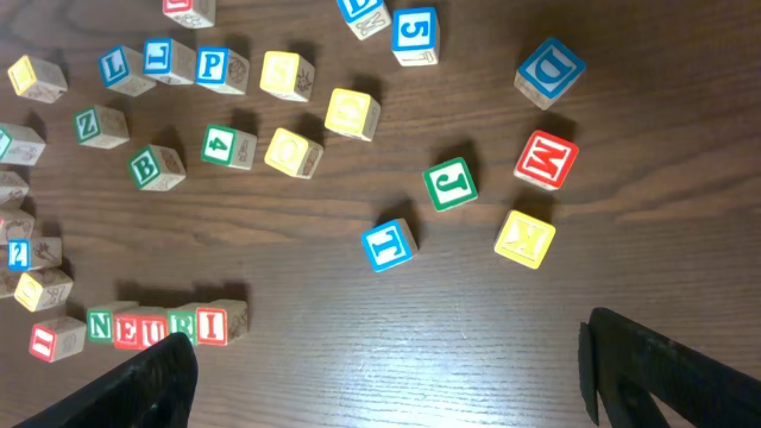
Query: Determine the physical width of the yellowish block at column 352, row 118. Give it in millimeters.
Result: 37 millimeters.
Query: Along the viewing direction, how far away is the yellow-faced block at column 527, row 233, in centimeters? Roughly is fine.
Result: 25 centimeters.
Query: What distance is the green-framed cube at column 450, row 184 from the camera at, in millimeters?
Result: 264 millimeters.
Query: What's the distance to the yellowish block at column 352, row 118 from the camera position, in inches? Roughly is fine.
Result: 11 inches.
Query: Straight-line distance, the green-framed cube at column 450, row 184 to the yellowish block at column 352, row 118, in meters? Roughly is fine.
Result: 0.09 meters.
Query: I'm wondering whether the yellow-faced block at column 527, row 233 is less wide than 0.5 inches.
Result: No.
